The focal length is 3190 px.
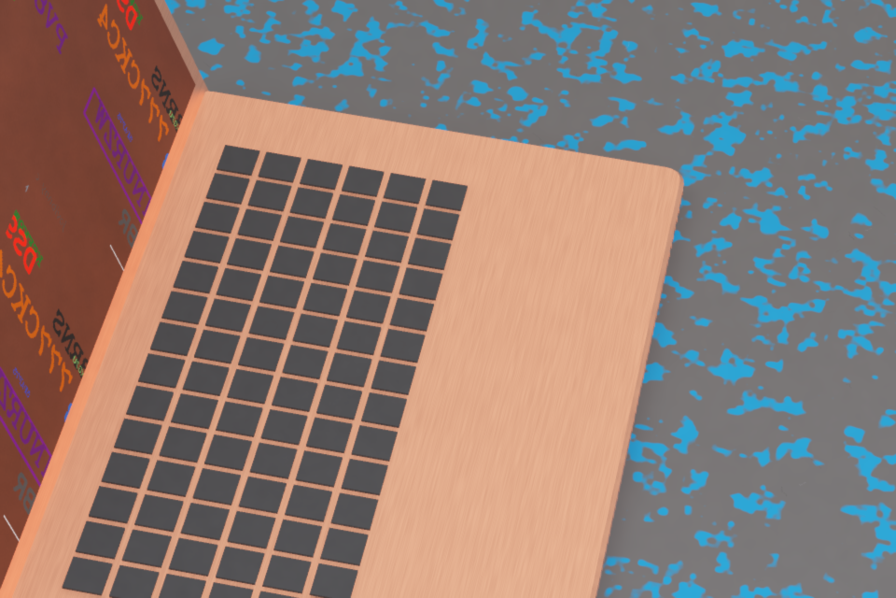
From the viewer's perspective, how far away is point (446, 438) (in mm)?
1316

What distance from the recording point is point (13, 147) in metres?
1.284

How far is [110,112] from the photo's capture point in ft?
4.486

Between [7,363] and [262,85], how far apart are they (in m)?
0.268

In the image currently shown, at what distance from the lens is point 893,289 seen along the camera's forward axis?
140.6 cm

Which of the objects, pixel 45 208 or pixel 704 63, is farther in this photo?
pixel 704 63

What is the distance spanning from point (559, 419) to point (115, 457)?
184 millimetres

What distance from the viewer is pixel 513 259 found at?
139.2 centimetres

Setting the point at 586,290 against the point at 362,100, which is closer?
the point at 586,290

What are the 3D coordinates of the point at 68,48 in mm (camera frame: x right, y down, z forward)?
(-159, -105, 1337)

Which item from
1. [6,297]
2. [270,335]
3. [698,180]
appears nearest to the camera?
[6,297]

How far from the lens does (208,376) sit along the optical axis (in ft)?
4.374

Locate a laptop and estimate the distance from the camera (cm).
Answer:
[301, 335], 135.2 cm

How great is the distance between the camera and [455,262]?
1389 mm

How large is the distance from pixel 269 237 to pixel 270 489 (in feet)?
0.477

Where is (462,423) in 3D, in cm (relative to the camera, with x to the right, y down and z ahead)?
(0.6, 5.2, 132.2)

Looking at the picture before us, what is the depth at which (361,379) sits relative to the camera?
133.6 cm

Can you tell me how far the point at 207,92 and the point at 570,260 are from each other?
0.193m
